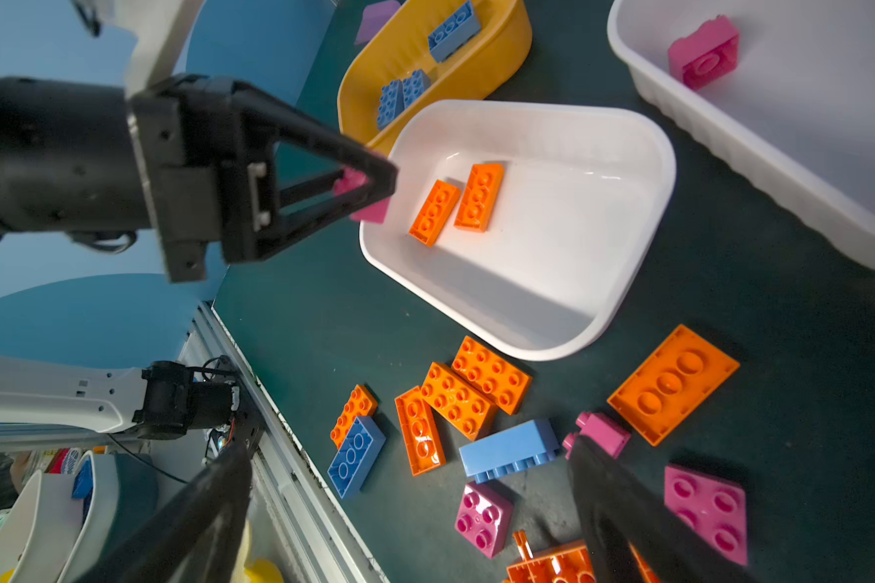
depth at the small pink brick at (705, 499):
0.174 meters
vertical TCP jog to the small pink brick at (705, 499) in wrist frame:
0.093 meters down
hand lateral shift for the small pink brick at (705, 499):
0.159 meters right
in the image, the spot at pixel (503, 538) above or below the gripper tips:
below
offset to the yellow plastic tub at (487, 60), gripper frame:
0.087 meters right, then 0.110 meters up, then 0.316 meters forward
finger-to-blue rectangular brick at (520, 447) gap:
0.169 meters
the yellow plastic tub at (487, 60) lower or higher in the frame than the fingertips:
higher
